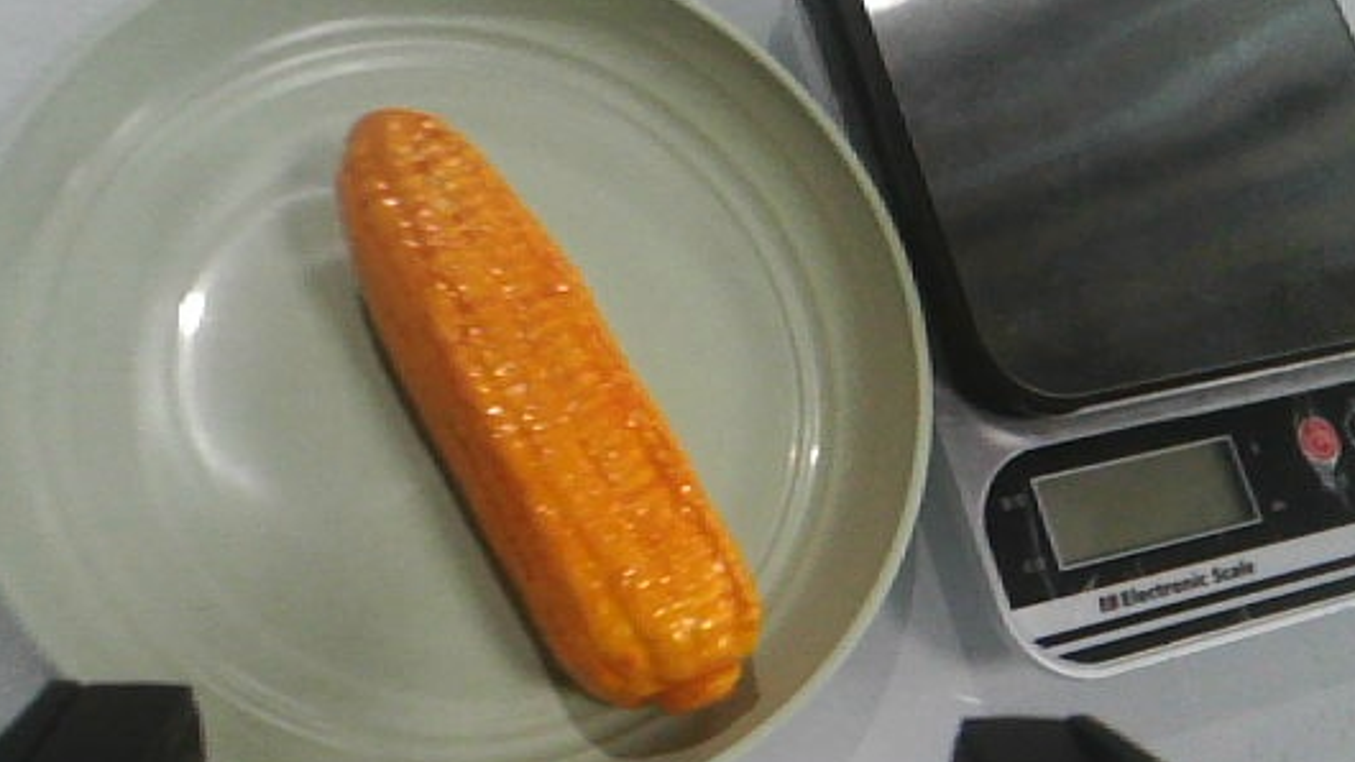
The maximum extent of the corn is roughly 13.6 cm.
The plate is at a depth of 25.3 cm.
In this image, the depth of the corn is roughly 23.6 cm.
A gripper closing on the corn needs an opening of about 4.2 cm.
